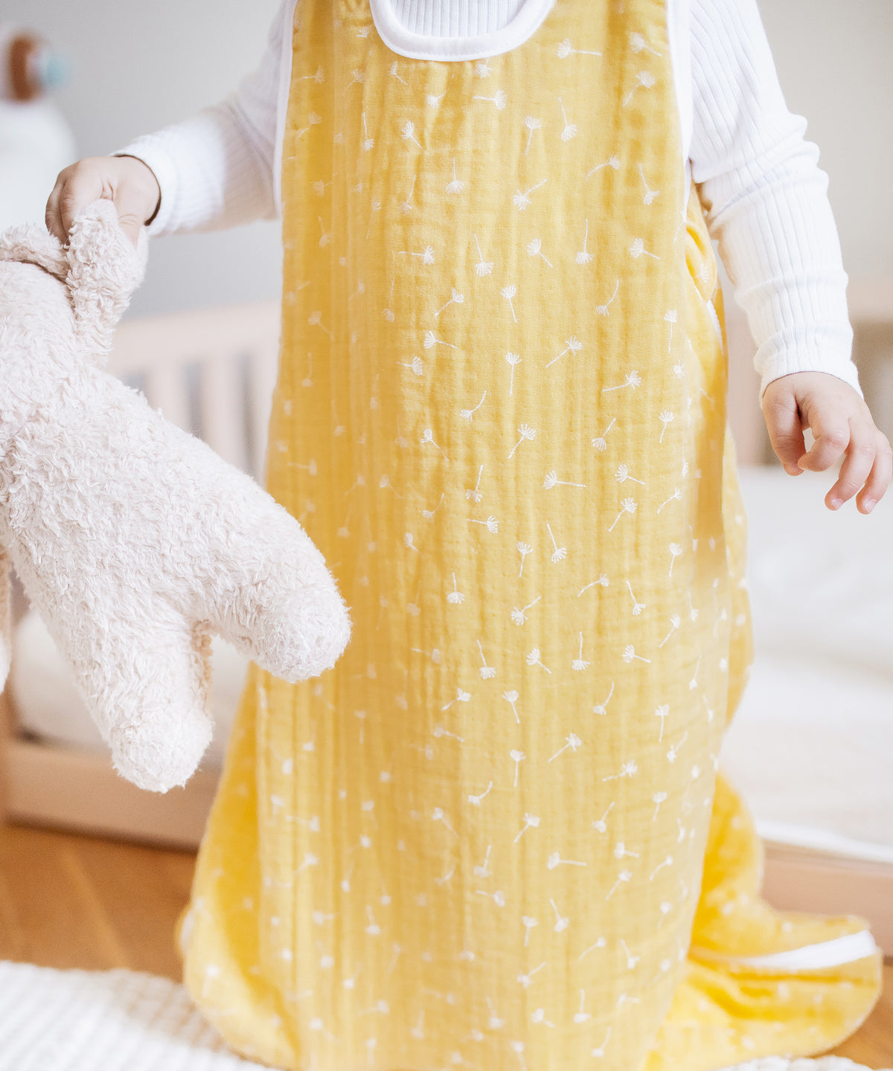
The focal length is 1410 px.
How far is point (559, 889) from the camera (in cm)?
100.5
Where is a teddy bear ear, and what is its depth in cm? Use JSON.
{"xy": [102, 269], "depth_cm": 79.3}
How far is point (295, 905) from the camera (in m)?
1.073
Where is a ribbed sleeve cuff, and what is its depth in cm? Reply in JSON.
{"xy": [804, 360], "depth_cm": 89.4}
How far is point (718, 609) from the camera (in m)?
1.017
